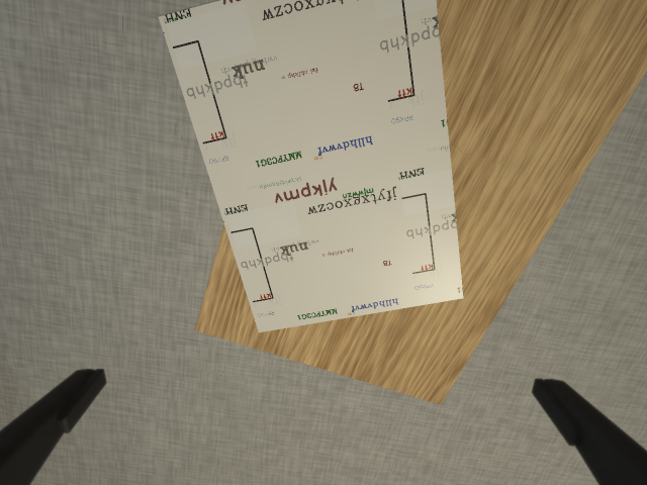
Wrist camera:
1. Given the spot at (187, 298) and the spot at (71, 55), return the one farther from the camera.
spot at (187, 298)
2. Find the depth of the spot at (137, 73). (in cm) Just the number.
32.1
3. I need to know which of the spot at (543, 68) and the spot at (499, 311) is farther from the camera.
spot at (499, 311)
